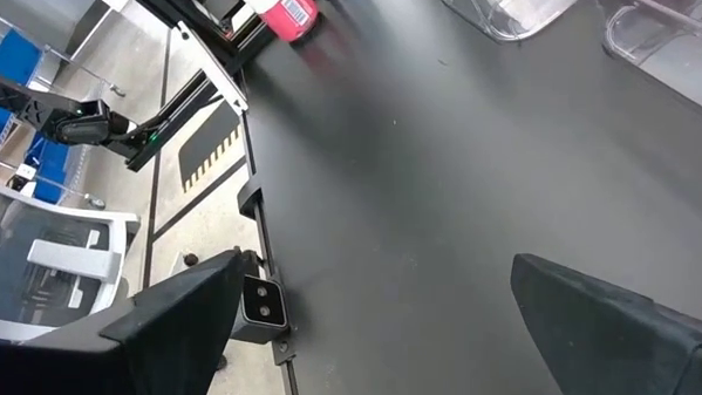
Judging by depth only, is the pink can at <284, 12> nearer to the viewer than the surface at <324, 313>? nope
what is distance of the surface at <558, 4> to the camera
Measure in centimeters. 29.4 centimeters, roughly.
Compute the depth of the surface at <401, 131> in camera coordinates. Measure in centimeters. About 33.5 centimeters.
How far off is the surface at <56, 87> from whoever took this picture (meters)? About 4.425 meters from the camera.
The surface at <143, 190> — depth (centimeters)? The surface at <143, 190> sits about 279.1 centimeters away.
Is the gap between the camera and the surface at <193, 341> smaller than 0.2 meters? yep
